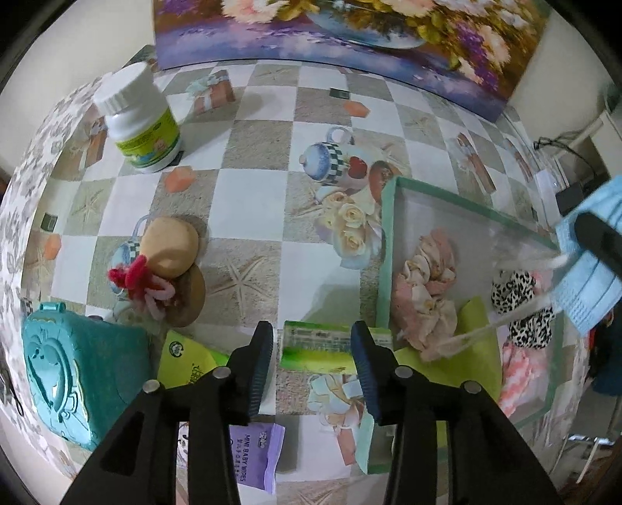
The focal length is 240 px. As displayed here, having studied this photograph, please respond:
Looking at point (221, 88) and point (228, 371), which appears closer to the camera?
point (228, 371)

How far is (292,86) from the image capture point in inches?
8.99

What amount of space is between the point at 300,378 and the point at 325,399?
1.03 inches

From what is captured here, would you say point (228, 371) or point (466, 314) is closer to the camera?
point (228, 371)

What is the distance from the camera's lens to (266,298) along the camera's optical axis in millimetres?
172

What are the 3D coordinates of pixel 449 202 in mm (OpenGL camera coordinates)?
(132, 61, -193)

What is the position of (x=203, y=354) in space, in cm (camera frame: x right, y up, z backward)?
(-6.8, -5.6, -13.5)

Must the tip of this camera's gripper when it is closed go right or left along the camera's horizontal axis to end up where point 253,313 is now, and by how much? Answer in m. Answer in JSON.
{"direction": "left", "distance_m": 0.041}

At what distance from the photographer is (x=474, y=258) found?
0.654ft

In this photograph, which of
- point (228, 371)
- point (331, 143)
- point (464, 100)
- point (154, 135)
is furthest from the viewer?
point (464, 100)

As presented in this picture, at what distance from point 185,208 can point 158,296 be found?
81mm

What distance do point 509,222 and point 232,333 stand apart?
297mm

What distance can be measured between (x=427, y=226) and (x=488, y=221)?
0.281 ft

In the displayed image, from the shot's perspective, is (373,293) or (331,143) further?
(331,143)

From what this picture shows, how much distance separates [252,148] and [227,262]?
0.112 m

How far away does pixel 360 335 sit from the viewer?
104mm

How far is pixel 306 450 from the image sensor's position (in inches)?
5.79

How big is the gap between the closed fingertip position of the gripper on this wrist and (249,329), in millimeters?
57

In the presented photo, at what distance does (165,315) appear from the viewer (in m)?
0.155

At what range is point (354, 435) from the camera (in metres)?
0.154

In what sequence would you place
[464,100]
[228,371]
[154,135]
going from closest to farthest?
[228,371], [154,135], [464,100]

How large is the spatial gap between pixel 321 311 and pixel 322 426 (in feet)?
0.302

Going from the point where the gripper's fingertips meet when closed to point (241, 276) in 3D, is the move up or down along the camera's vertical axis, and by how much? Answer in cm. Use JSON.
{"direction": "up", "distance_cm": 2.8}

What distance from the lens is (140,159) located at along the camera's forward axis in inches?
6.11

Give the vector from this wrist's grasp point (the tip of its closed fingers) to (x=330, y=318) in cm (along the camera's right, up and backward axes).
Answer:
(1.6, -0.4, -4.4)

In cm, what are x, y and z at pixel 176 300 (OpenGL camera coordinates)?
(-10.3, -2.6, -16.2)

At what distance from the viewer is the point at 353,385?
0.540ft
